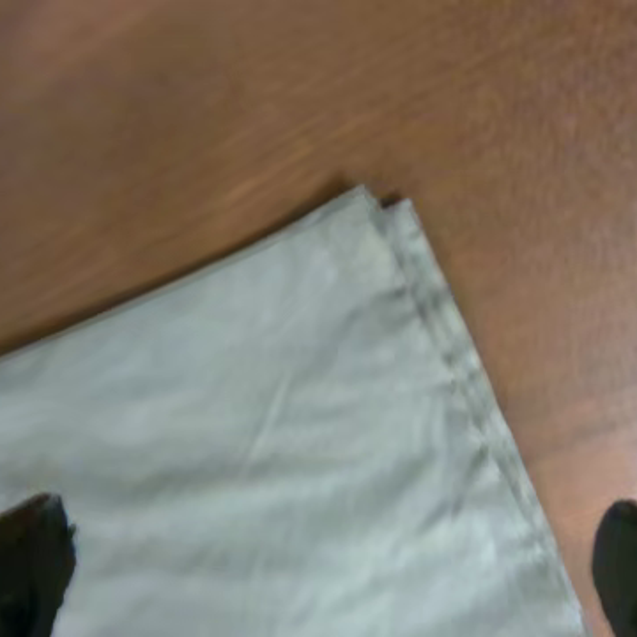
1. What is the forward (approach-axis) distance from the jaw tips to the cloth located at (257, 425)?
16.1 centimeters
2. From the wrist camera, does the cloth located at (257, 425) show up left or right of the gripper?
left
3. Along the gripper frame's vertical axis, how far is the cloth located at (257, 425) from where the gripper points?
down: 9.4 centimeters
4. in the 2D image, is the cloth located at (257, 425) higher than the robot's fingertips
yes
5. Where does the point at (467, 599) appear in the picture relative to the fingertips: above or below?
below
